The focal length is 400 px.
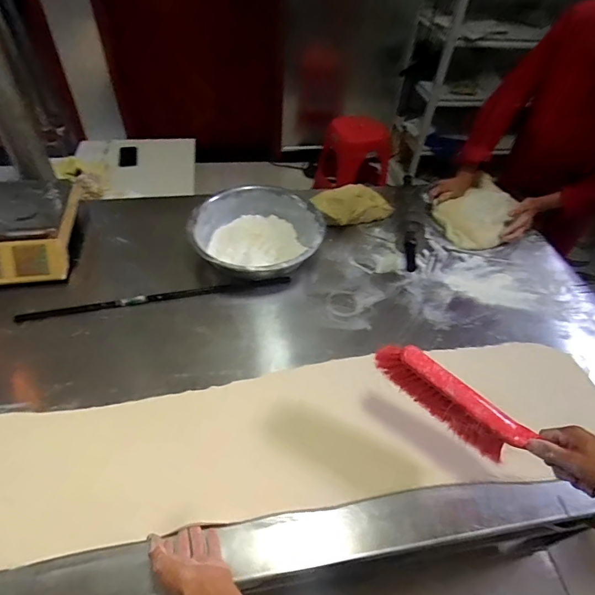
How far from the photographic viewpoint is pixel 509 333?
1010mm

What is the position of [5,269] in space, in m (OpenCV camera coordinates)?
(-0.727, -0.069, 1.000)

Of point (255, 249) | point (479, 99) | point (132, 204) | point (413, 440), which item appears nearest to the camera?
point (413, 440)

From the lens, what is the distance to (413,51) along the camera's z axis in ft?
8.054

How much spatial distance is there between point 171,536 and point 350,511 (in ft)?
0.990

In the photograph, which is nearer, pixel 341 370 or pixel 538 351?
pixel 341 370

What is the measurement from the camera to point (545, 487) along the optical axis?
2.433ft

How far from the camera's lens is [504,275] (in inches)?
45.40

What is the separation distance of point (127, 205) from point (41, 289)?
37.2cm

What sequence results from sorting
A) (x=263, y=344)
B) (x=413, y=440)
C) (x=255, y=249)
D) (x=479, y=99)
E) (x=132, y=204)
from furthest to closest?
1. (x=479, y=99)
2. (x=132, y=204)
3. (x=255, y=249)
4. (x=263, y=344)
5. (x=413, y=440)

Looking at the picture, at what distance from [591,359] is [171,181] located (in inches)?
69.99

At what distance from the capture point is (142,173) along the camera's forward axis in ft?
6.127

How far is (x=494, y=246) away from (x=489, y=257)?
0.050 meters

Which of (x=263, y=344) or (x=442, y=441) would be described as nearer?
(x=442, y=441)

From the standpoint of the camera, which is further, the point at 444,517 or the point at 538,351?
the point at 538,351

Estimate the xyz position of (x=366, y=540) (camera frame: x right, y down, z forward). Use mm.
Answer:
(117, 410, 677)

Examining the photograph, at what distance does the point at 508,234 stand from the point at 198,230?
91.8 centimetres

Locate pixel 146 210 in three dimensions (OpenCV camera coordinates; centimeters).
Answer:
(-47.9, -27.6, 127.6)

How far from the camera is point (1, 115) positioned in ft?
3.699

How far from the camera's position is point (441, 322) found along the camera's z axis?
1.026 metres

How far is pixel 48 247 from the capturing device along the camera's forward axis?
1.003m

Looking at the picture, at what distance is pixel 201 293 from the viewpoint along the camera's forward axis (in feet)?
3.369

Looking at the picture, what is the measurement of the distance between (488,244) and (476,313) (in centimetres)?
30.1
